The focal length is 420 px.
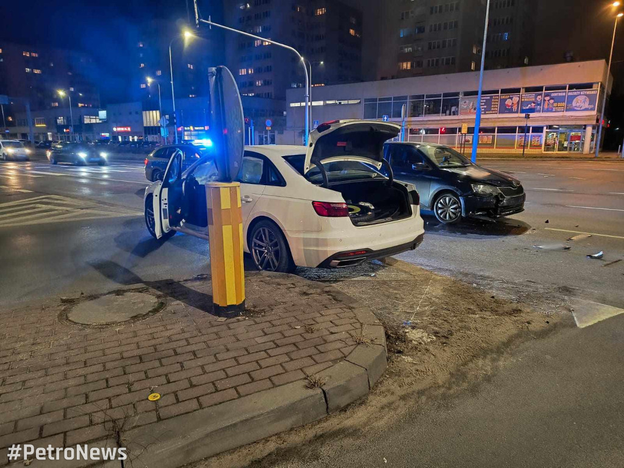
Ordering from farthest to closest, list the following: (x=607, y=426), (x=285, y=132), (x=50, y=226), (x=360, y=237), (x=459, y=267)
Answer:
(x=285, y=132) > (x=50, y=226) > (x=459, y=267) > (x=360, y=237) > (x=607, y=426)

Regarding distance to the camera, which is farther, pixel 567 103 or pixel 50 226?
pixel 567 103

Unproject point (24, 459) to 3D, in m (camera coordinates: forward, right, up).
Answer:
(2.32, -1.60, -1.25)

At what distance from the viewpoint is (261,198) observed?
5.69 meters

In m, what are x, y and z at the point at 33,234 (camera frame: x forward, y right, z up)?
(8.74, -5.83, -0.01)

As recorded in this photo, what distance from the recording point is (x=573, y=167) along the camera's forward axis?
27.6 metres

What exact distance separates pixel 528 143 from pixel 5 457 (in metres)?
53.4

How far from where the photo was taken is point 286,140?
228ft

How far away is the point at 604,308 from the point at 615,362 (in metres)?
1.38

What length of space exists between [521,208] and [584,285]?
3.93 m

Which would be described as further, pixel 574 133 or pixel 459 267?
pixel 574 133

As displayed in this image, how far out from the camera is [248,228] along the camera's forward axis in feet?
19.5

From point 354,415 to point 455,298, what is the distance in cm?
259

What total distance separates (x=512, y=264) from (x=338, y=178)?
3.04 m

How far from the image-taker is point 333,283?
18.3ft

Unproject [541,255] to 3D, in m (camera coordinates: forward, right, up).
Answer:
(6.97, 3.84, -0.35)

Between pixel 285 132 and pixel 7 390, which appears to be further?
pixel 285 132

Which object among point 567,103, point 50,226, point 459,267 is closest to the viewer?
point 459,267

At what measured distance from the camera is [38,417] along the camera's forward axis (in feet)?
8.73

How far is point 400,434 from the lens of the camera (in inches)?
108

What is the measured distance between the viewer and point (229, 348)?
3.55 metres

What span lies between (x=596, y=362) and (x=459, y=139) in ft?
169

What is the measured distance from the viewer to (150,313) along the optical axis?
4.29 meters
